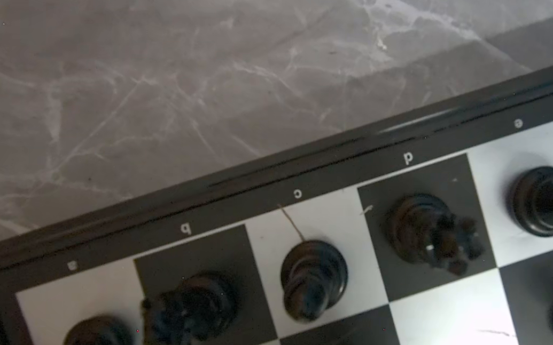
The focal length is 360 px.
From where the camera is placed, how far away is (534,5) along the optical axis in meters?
0.118

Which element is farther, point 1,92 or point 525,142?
point 1,92

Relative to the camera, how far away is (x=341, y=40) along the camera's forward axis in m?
0.131

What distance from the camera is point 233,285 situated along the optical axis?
11.3cm

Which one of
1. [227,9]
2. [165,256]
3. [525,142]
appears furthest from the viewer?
[227,9]

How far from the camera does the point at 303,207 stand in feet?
0.362

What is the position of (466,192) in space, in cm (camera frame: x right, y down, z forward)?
(5.8, 0.6, 10.0)

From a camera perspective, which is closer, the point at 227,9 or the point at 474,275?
the point at 474,275

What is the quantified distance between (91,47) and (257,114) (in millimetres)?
62

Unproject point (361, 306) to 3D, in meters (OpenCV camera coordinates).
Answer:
(0.026, 0.039, 0.105)

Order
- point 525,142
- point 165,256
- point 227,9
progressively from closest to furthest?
1. point 525,142
2. point 165,256
3. point 227,9

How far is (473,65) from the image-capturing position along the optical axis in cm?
12.1

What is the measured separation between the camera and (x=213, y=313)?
0.104 meters

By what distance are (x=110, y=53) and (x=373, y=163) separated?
0.101 m

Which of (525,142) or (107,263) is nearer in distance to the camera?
(525,142)

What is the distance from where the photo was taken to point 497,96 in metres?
0.099

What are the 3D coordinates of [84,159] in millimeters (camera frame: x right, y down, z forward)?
(-65, -3, 148)

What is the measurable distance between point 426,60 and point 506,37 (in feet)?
0.100

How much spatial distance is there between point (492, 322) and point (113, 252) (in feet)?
0.389

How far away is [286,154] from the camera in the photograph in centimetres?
11.1

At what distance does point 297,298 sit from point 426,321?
5.1 cm

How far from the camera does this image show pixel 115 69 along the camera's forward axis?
0.147 meters

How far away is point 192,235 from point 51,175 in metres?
0.064
